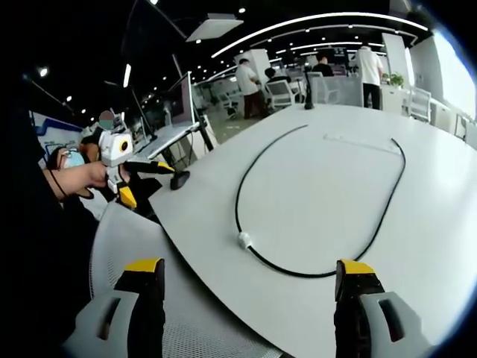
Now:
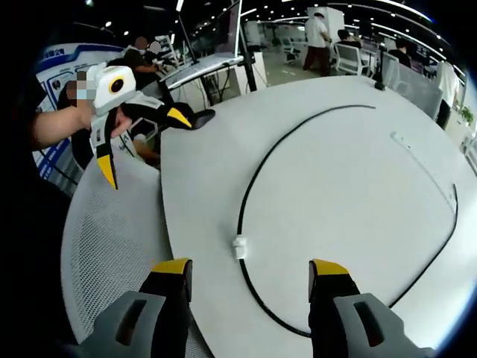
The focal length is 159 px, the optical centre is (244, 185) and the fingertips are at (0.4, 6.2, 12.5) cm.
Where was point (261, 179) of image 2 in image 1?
[241, 199]
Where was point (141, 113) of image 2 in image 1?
[138, 168]
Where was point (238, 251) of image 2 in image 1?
[245, 242]
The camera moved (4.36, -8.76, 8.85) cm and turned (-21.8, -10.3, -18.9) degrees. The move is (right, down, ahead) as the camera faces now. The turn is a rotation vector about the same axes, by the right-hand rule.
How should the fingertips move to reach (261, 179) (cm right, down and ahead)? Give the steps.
Match in image 1: (241, 199)
Lens distortion: small
With the camera's turn undone = (241, 199) rotated by (21.8, 10.3, 18.9) degrees = (276, 141)
Shift in y = 141 - 179 = -38 px
Pixels from centre = 141 - 185 = -44 px
Depth = (focal length · move down - pixels from centre · move ahead) / shift = (159 · (-8.76) - (-44) · 8.85) / (-38) = (-1392.84 - (-389.4)) / (-38) = -1003.44 / (-38) = 26.4 cm
Right of the camera = (x - centre x) · depth / focal length = (261 - 244) · 26.4 / 159 = 2.8 cm
Down from the camera = (y - centre y) · depth / focal length = (179 - 185) · 26.4 / 159 = -1.0 cm
Offset = (right, down, depth) - fingertips = (2.8, -1.0, 26.4) - (0.4, 6.2, 12.5) = (2.4, -7.2, 13.9) cm
Between the fingers? no
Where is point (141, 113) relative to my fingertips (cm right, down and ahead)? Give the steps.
Match in image 1: (138, 168)
Lens distortion: too large to triangulate
Depth by eye ≈ 20.7 cm
Right of the camera ≈ -17.5 cm
Down from the camera ≈ -12.1 cm
Offset = (right, down, depth) - fingertips = (-17.5, -12.1, 20.7) - (0.4, 6.2, 12.5) = (-17.9, -18.3, 8.2) cm
Between the fingers? no
